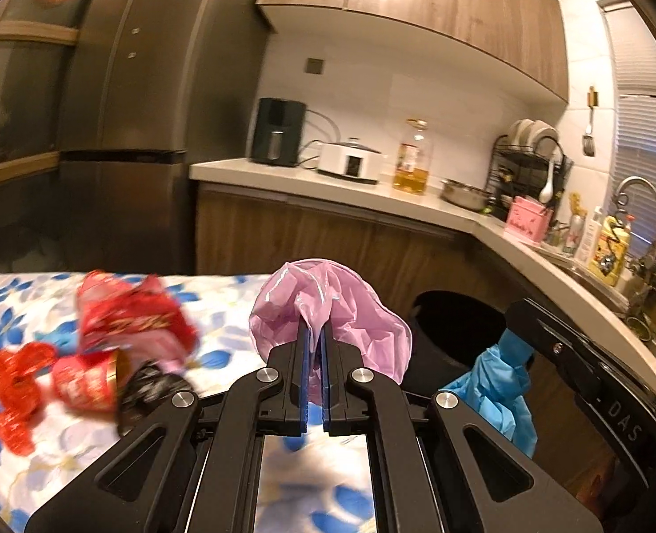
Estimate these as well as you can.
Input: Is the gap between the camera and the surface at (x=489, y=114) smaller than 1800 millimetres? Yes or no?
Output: yes
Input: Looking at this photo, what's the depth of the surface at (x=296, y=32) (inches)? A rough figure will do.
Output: approx. 39 inches
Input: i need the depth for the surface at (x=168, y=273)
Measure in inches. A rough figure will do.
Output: approx. 32 inches
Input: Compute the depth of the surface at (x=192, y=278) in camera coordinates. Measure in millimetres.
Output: approx. 471 millimetres
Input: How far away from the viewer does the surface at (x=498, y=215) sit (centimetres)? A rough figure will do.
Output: approx. 117 centimetres
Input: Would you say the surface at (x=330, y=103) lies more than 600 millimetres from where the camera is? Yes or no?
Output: yes
